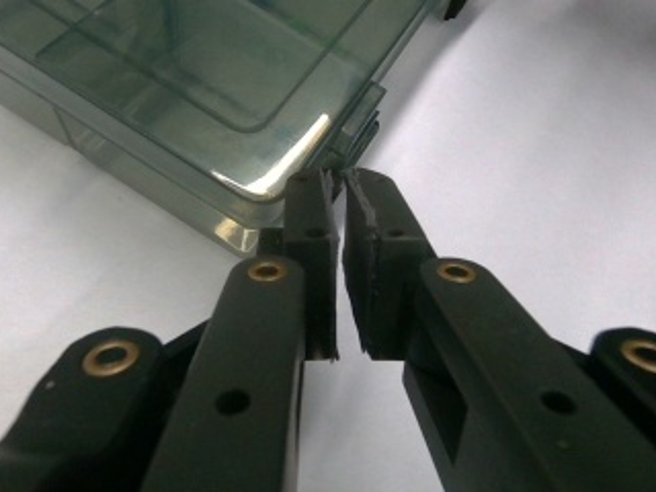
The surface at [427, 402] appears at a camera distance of 8 cm.
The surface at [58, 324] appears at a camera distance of 12 cm.
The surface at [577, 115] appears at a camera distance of 20 cm.
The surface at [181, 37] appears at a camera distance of 15 cm.
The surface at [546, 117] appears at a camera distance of 19 cm.
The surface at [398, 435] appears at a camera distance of 13 cm.
